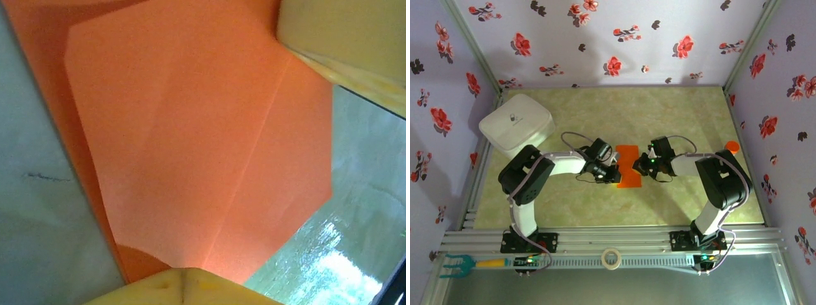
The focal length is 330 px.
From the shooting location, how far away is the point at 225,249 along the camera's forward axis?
10.5cm

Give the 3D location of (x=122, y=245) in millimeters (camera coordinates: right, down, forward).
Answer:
(-19, 22, 75)

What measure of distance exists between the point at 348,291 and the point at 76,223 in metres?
0.207

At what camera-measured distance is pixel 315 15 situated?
82 millimetres

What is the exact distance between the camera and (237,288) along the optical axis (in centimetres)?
7.6

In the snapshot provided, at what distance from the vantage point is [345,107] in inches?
5.45

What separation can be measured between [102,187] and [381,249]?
23.7 centimetres

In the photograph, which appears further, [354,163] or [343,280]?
[343,280]

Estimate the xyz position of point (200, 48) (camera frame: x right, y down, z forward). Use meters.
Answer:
(-0.001, -0.024, 0.077)

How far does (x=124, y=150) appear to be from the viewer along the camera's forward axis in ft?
0.227

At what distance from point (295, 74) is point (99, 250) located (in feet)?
0.260

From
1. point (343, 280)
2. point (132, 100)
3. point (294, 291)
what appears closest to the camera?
point (132, 100)

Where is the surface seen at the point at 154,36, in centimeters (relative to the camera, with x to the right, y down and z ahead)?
(-1.0, -2.4, 6.8)

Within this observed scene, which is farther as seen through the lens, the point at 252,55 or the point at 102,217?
the point at 252,55

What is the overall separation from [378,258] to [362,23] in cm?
22.2

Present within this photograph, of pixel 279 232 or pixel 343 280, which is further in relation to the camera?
pixel 343 280

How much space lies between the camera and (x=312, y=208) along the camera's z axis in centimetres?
14.3

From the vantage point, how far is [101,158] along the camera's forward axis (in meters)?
0.066

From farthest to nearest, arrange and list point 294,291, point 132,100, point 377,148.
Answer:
point 377,148
point 294,291
point 132,100

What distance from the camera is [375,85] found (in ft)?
0.266

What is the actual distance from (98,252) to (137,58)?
0.142ft

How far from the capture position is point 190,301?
0.226 feet

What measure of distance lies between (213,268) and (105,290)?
39 mm
